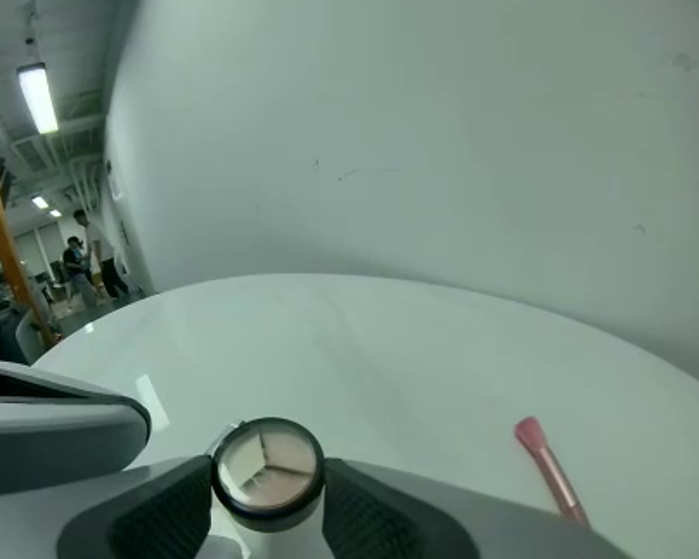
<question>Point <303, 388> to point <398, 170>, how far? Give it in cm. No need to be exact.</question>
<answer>Approx. 36 cm</answer>
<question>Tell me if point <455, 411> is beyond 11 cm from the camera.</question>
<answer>Yes</answer>
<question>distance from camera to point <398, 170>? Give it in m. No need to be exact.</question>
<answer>Approx. 0.43 m</answer>
